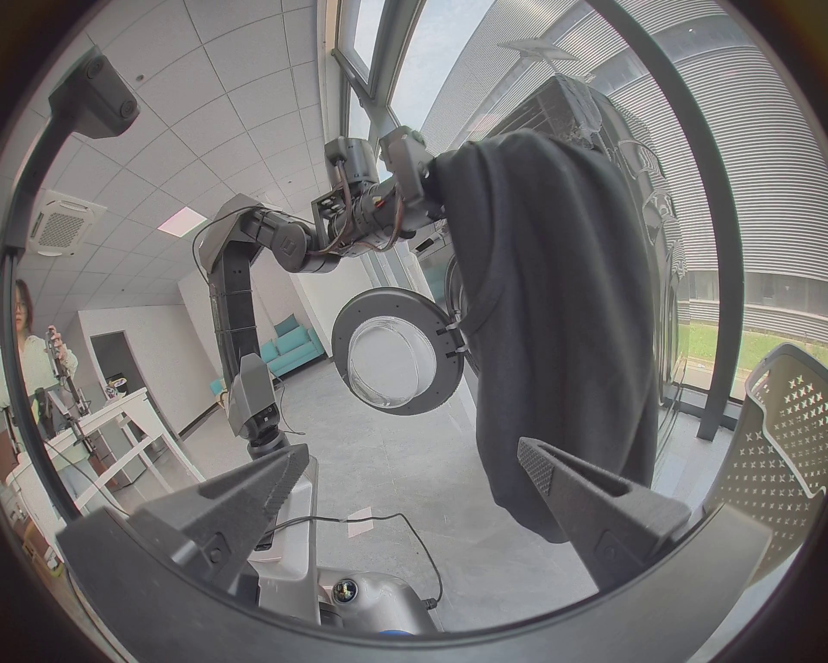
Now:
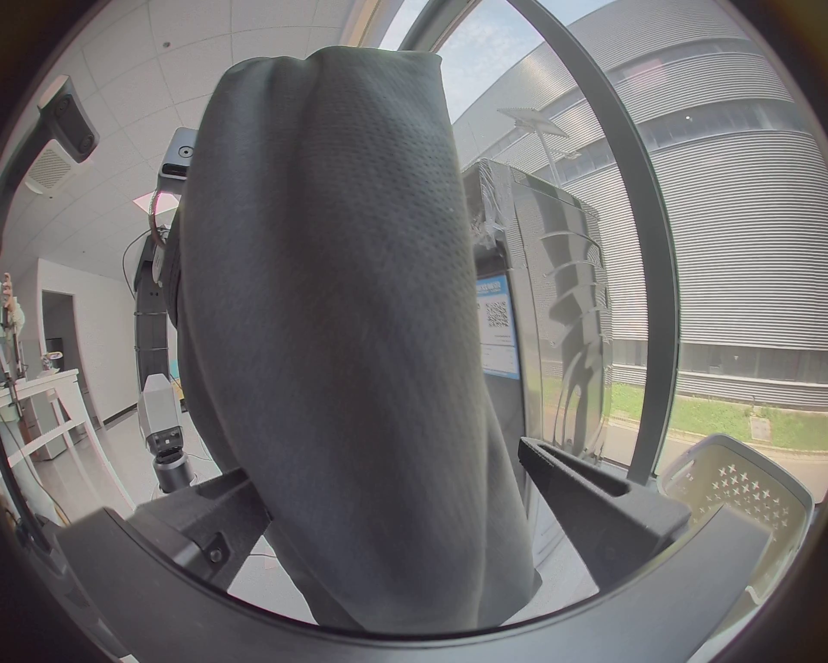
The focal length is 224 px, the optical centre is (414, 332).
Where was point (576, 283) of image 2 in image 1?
[653, 189]
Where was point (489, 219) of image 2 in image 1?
[582, 124]
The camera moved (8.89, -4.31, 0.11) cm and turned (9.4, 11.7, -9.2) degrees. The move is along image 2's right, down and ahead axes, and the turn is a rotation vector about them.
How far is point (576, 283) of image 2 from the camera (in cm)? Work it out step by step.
Same point in image 1: (653, 189)
Lens distortion: too large to triangulate
Estimated depth ≈ 28.0 cm
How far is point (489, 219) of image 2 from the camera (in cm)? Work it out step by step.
Same point in image 1: (582, 124)
Lens distortion: too large to triangulate
Estimated depth ≈ 19.7 cm
